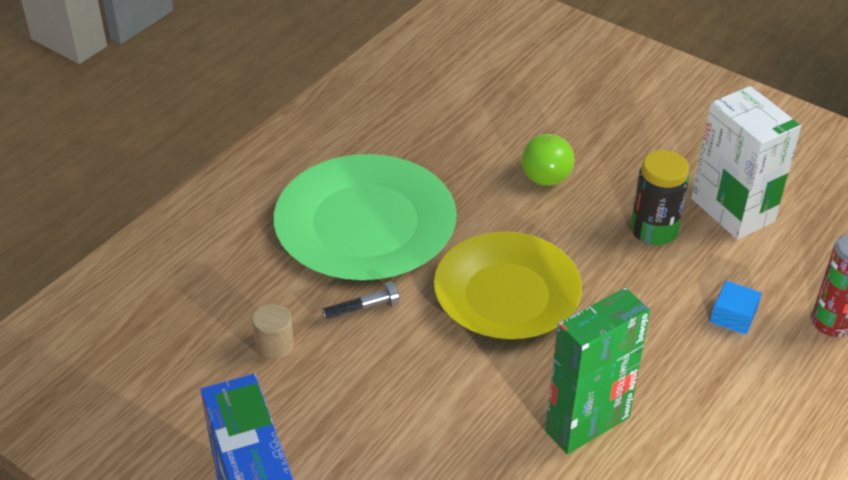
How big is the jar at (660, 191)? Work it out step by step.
True size ≈ 12.6 cm
Opposite edges: (650, 244), (668, 151)
Size in pixels = √((668 − 650)² + (244 − 151)²) = 95 px
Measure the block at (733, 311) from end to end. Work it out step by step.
True size ≈ 5.6 cm
Opposite edges: (728, 328), (743, 286)
Size in pixels = √((743 − 728)² + (328 − 286)²) = 45 px
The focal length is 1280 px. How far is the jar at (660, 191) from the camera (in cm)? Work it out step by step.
Depth = focal length × true size ÷ size in pixels = 1280 × 12.6 ÷ 95 = 169.8 cm
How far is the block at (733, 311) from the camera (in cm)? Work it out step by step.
Depth = focal length × true size ÷ size in pixels = 1280 × 5.6 ÷ 45 = 159.3 cm
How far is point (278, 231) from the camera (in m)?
1.665
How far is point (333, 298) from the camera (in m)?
1.601
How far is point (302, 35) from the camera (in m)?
3.181
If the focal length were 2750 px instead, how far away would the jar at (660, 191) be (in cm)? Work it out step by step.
Depth = focal length × true size ÷ size in pixels = 2750 × 12.6 ÷ 95 = 364.7 cm
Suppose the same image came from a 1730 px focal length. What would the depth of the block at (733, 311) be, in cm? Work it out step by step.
Depth = focal length × true size ÷ size in pixels = 1730 × 5.6 ÷ 45 = 215.3 cm
